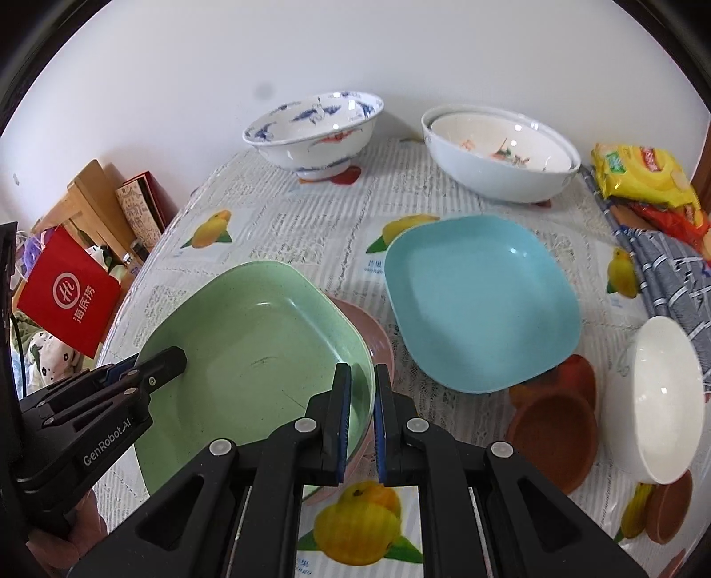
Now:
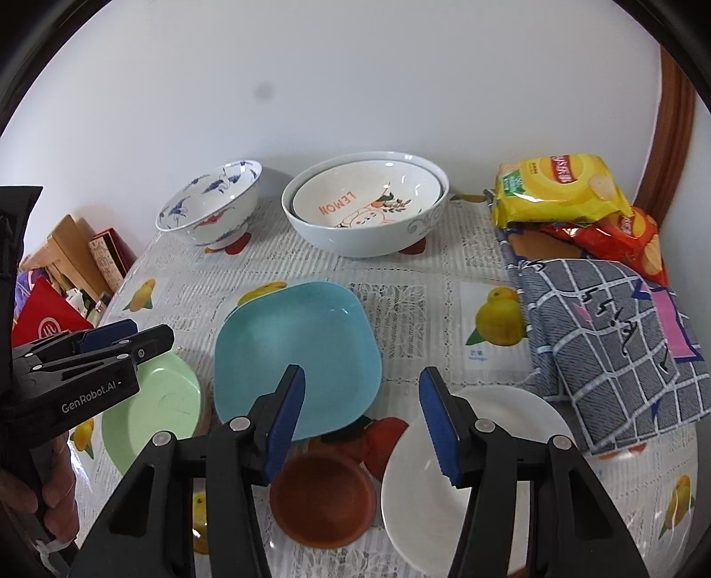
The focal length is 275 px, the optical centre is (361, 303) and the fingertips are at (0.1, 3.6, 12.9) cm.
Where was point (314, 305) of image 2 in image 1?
[490, 239]
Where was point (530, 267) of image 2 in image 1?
[643, 234]
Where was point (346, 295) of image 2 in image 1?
[525, 234]
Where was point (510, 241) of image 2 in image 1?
[612, 211]
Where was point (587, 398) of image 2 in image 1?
[696, 338]
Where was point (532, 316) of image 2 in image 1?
[648, 275]
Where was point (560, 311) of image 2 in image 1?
[670, 272]
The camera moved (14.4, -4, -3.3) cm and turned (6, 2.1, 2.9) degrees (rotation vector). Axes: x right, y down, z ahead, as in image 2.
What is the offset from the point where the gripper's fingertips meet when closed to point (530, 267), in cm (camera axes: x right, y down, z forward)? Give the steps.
Same point in image 1: (643, 234)
Lens distortion: too large to triangulate
Depth ≈ 22.2 cm
Right of the camera ≈ 16.0 cm
Down from the camera ≈ -3.4 cm
From the fingertips = (right, down, depth) − fingertips = (16.0, -3.4, 22.2) − (0.1, 3.6, 12.9) = (15.9, -7.0, 9.3) cm
Is that point where the fingertips would close? no
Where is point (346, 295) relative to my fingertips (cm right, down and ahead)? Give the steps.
Same point in image 1: (525, 234)
Lens distortion: too large to triangulate
Depth ≈ 24.7 cm
Right of the camera = (x − centre x) × depth / focal length = (346 − 361) × 24.7 / 275 = -1.3 cm
Down from the camera = (y − centre y) × depth / focal length = (295 − 303) × 24.7 / 275 = -0.7 cm
From the fingertips = (right, down, depth) − fingertips = (-1.3, -0.7, 24.7) − (0.1, 3.6, 12.9) = (-1.4, -4.3, 11.8) cm
Is that point where the fingertips would close? no
